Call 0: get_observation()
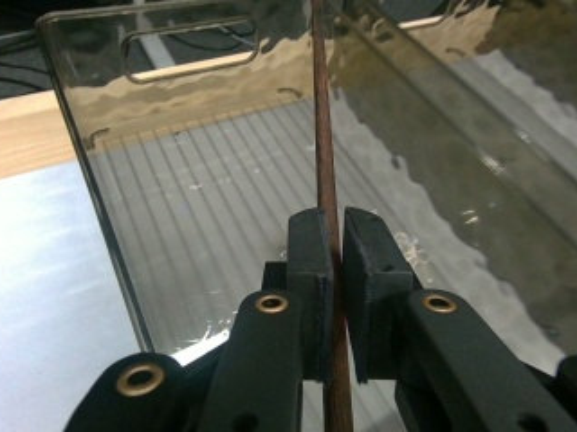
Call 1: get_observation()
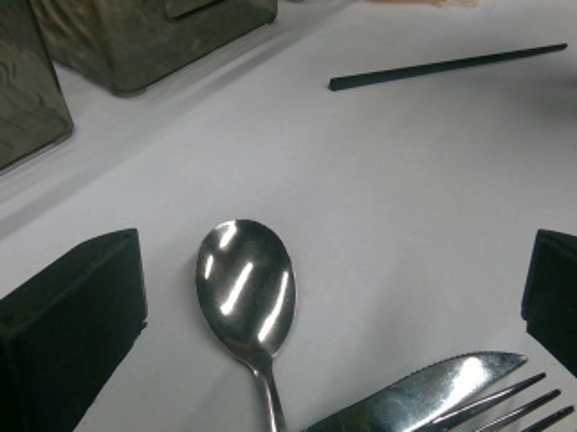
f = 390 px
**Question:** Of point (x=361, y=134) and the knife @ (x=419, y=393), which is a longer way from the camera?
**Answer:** point (x=361, y=134)

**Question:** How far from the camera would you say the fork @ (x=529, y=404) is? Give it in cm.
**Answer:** 13.0 centimeters

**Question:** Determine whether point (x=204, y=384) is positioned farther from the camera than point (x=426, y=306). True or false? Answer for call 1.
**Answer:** false

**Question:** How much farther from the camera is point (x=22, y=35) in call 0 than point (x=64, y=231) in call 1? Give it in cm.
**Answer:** 104.8 centimeters

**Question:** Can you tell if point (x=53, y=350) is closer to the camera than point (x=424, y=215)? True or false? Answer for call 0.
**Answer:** true

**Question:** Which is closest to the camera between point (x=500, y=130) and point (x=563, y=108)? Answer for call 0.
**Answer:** point (x=500, y=130)

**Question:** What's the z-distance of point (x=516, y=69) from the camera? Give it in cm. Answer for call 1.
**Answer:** 29.5 centimeters

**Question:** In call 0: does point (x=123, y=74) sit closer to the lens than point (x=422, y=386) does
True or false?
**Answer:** false

